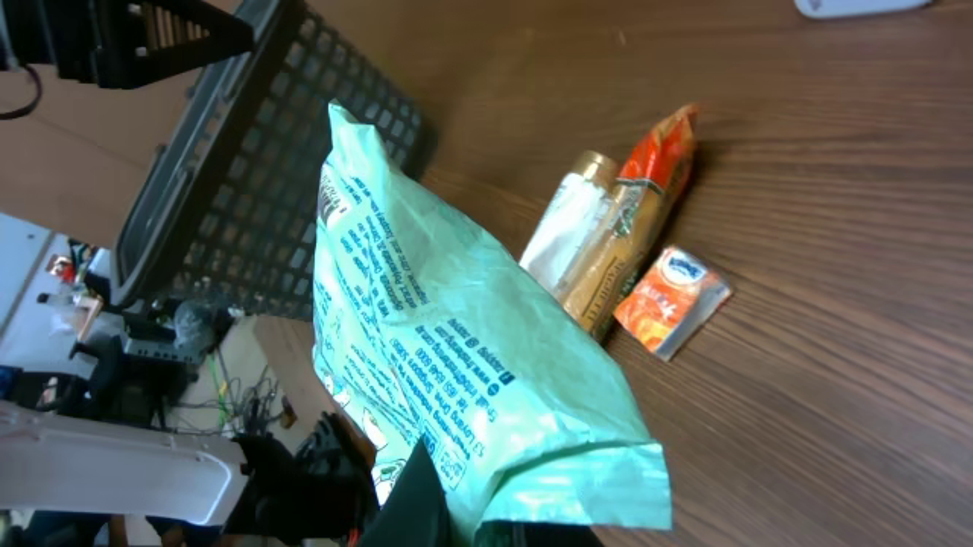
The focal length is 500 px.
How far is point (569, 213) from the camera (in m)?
0.44
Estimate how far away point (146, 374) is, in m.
3.00
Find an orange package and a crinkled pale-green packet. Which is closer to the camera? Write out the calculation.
Orange package: at (680, 290), depth ≈ 36.5 cm
Crinkled pale-green packet: at (461, 366), depth ≈ 8.1 cm
Depths: 8.1 < 36.5
Closer: crinkled pale-green packet
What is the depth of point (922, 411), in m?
0.28
